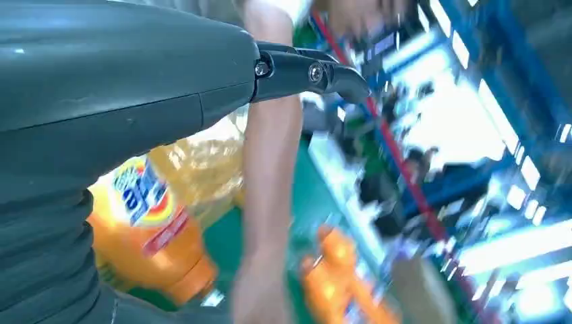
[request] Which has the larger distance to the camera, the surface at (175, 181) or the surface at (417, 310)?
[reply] the surface at (417, 310)
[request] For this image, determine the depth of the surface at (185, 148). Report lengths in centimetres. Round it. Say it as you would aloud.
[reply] forty-three centimetres
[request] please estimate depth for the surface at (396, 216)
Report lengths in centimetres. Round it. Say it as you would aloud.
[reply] one hundred centimetres
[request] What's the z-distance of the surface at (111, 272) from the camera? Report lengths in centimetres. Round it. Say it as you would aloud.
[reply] twenty-eight centimetres
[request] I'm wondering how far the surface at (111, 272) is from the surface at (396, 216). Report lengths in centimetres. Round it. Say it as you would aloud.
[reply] ninety centimetres
